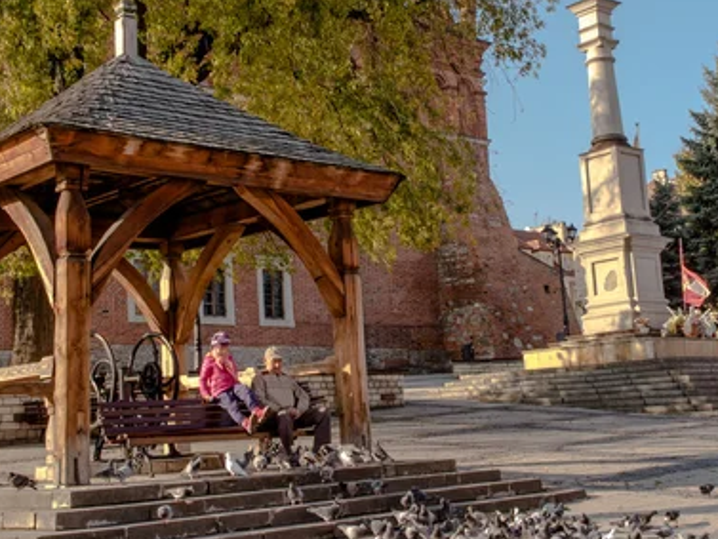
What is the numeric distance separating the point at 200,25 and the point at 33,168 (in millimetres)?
7283

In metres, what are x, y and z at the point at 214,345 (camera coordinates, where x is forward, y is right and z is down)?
(9.03, -1.22, 0.64)

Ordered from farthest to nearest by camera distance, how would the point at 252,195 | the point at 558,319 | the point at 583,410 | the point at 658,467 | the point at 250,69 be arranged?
the point at 558,319, the point at 583,410, the point at 250,69, the point at 658,467, the point at 252,195

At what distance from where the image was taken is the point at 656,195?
36588 millimetres

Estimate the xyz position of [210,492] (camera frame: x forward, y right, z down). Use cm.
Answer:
(742, -102, 153)

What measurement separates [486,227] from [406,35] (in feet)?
74.9

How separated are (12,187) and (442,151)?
858cm

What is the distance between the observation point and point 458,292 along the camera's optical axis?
37061 mm

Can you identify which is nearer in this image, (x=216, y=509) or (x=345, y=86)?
(x=216, y=509)

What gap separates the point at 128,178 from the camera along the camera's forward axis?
8.87 meters

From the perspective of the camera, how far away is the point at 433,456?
12.2 meters

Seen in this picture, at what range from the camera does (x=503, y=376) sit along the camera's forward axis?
22.1m

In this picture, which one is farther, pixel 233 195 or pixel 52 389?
pixel 233 195

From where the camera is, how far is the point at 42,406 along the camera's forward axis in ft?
53.7

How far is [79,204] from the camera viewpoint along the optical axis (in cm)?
751

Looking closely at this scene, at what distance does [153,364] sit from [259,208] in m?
2.32

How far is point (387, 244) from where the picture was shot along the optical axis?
16094 millimetres

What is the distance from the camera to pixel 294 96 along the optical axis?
14.2 meters

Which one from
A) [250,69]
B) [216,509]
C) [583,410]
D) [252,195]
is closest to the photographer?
[216,509]

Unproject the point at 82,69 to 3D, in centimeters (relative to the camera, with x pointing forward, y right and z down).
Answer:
(1317, -346, -250)

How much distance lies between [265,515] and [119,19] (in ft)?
15.9

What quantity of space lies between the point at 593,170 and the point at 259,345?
13.4m

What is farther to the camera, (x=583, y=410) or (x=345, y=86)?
(x=583, y=410)
